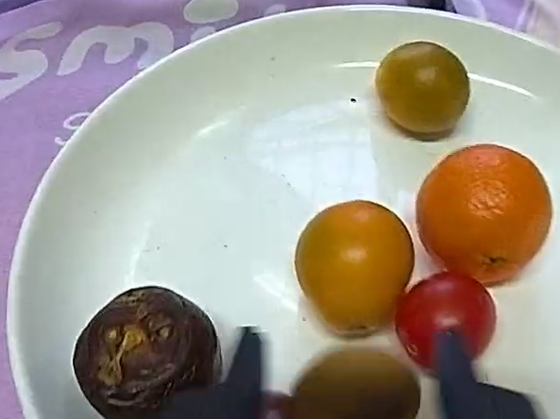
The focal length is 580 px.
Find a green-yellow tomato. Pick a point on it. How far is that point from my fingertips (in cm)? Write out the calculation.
Where the fingertips would meet: pixel (347, 353), depth ≈ 13.1 cm
Green-yellow tomato: pixel (421, 89), depth ≈ 22.7 cm
Ahead = object depth − fingertip depth = 22.7 − 13.1 = 9.6 cm
Right of the fingertips ≈ 2.9 cm
Down from the fingertips ≈ -8.0 cm
Straight-line distance = √(ahead² + right² + down²) = √(9.6² + 2.9² + (-8.0)²) = 12.8 cm
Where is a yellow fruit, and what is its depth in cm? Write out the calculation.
Position in the image: (355, 266)
Edge pixels: (324, 326), (378, 205)
Span in the image = √((378 − 324)² + (326 − 205)²) = 133 px
True span ≈ 4.0 cm
Distance = focal length × true span ÷ span in the image = 580 × 4.0 ÷ 133 = 17.4 cm
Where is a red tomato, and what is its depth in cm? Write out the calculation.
Position in the image: (445, 318)
Edge pixels: (396, 329), (494, 305)
Span in the image = √((494 − 396)² + (329 − 305)²) = 101 px
True span ≈ 3.1 cm
Distance = focal length × true span ÷ span in the image = 580 × 3.1 ÷ 101 = 17.8 cm
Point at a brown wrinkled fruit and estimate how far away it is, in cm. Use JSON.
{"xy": [147, 358], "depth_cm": 14.8}
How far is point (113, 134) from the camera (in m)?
0.21
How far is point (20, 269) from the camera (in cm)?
16.2
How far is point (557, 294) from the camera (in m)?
0.20
